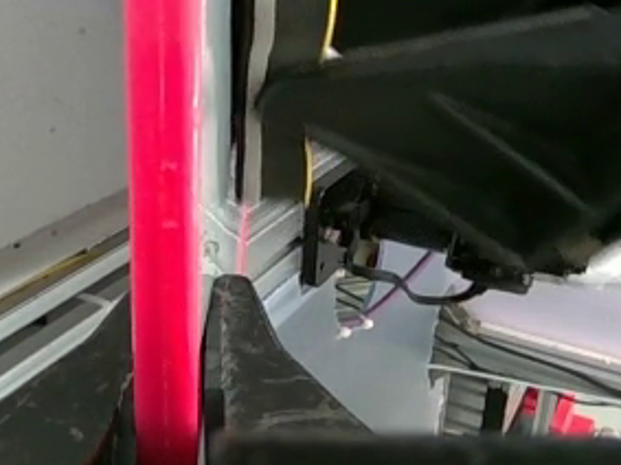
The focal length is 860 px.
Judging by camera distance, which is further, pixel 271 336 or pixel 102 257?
pixel 102 257

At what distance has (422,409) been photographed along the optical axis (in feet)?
3.097

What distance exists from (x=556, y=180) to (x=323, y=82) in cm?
6.1

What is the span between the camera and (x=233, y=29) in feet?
0.577

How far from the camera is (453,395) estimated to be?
97.2cm

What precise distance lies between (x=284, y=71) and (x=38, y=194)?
159mm

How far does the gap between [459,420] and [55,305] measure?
2.397ft

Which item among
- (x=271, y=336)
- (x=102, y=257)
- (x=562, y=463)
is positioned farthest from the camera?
(x=102, y=257)

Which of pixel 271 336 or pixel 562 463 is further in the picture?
pixel 271 336

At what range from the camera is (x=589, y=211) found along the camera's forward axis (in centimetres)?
20.1

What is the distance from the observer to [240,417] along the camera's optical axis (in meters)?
0.083

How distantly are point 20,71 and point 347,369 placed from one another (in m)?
0.444

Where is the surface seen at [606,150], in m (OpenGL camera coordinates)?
(0.064, 0.018, -0.195)

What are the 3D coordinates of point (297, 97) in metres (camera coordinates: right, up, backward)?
(-0.003, 0.028, -0.181)

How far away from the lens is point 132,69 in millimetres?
71

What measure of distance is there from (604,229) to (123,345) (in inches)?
5.55

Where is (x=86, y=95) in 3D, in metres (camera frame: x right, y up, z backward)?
(-0.085, 0.052, -0.317)

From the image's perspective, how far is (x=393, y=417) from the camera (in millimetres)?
844

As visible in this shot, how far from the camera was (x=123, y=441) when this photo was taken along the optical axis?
81 mm

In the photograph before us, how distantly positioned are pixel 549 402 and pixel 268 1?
32.25 inches

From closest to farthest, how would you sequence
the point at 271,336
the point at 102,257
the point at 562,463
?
the point at 562,463
the point at 271,336
the point at 102,257

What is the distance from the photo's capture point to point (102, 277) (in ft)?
1.169

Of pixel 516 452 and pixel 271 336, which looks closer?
pixel 516 452
